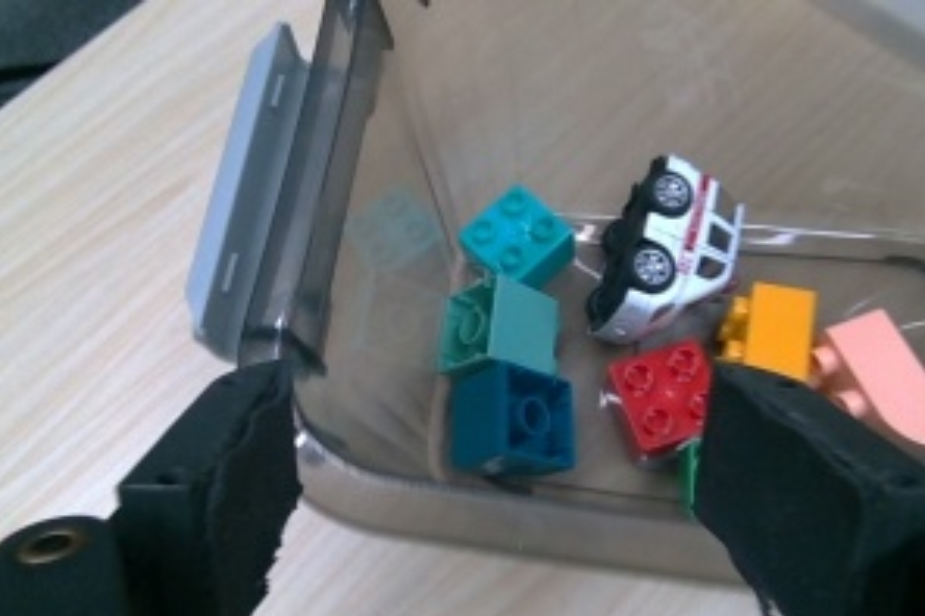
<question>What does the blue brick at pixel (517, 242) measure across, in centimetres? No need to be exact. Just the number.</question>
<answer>3</answer>
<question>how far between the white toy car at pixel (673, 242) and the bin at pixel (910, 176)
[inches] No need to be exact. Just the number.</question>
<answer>5</answer>
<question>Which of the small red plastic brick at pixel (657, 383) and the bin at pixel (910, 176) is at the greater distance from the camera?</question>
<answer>bin</answer>
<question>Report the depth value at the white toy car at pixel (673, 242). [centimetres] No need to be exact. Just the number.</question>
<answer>22</answer>
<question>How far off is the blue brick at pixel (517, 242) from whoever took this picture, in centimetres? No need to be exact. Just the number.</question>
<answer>25</answer>
